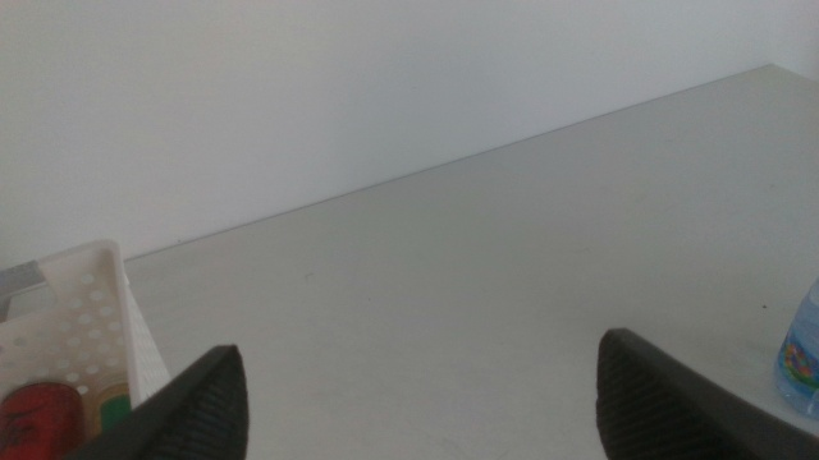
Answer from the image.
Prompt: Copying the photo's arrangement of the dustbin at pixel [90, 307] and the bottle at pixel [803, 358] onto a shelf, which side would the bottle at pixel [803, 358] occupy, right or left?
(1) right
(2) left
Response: 1

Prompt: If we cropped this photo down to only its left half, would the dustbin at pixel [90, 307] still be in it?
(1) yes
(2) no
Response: 1

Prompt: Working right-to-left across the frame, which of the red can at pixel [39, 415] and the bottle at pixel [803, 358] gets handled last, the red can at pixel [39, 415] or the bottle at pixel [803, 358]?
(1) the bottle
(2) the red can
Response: 2

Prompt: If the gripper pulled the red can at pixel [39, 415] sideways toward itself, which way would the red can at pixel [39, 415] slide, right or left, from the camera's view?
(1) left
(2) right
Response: 2

